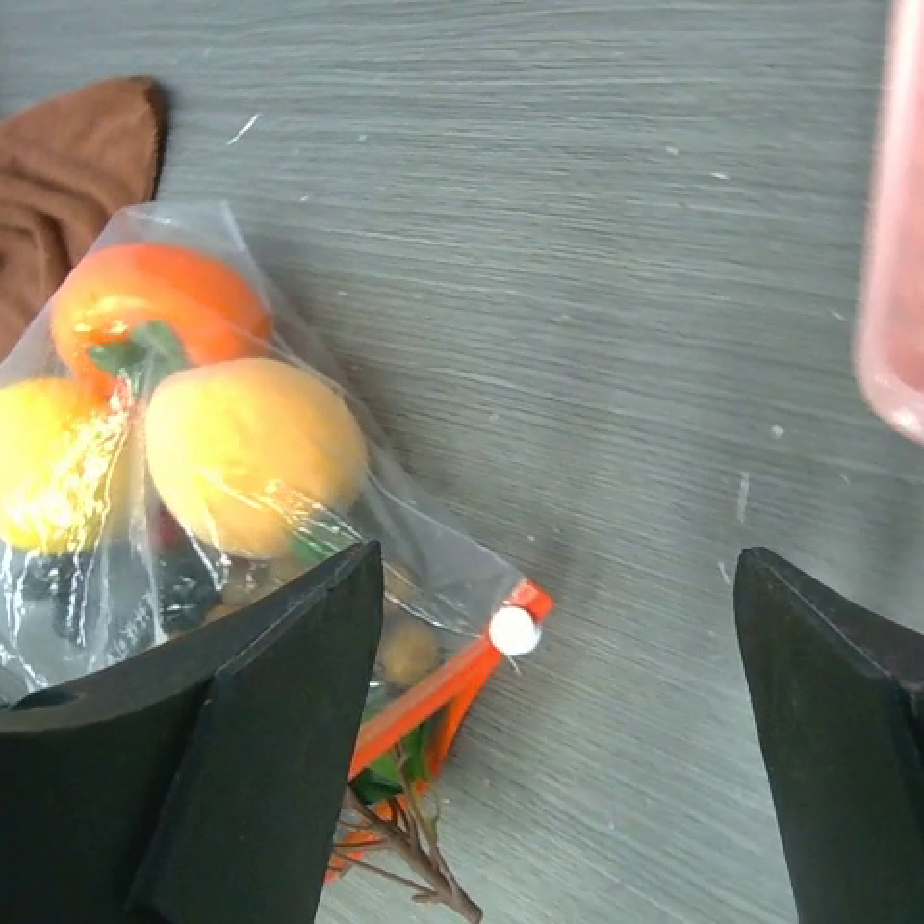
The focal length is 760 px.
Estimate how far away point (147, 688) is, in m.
0.078
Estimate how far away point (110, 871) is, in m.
0.065
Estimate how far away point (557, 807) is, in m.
0.292
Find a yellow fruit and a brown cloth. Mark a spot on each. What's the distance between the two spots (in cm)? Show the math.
Yellow fruit: at (45, 443), depth ≈ 31.3 cm
Brown cloth: at (49, 172), depth ≈ 44.8 cm
Offset in the image plane ≈ 19.1 cm
Depth offset = 44.8 − 31.3 = 13.5 cm
Straight-line distance = √(offset in the image plane² + depth offset²) = √(19.1² + 13.5²) = 23.4 cm
